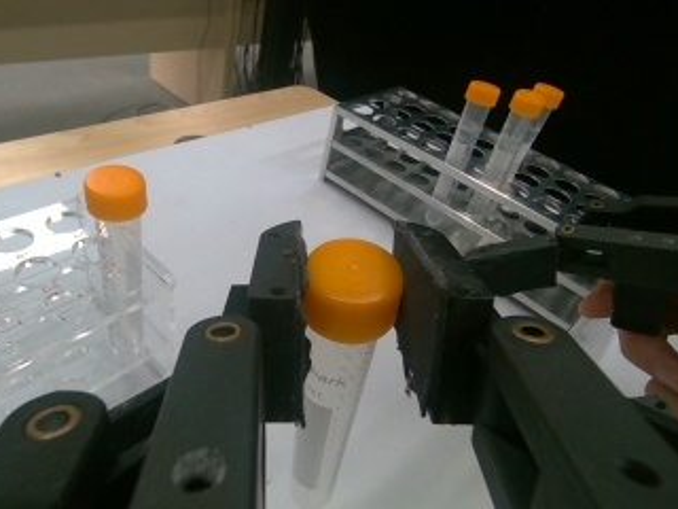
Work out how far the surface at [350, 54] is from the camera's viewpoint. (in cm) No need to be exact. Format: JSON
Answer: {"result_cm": 138}
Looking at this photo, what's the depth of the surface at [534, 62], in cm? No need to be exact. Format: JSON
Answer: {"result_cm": 102}
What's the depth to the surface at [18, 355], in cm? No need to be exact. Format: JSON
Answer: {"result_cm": 15}
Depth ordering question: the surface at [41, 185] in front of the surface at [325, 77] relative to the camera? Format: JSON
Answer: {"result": true}
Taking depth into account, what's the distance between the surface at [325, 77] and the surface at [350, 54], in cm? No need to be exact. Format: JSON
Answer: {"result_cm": 14}
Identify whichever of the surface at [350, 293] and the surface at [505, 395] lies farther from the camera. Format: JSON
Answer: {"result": "surface at [350, 293]"}
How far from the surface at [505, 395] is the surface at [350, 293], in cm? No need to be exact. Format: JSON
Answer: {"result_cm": 4}
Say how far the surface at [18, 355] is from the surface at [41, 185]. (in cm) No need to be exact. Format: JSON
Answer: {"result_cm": 22}
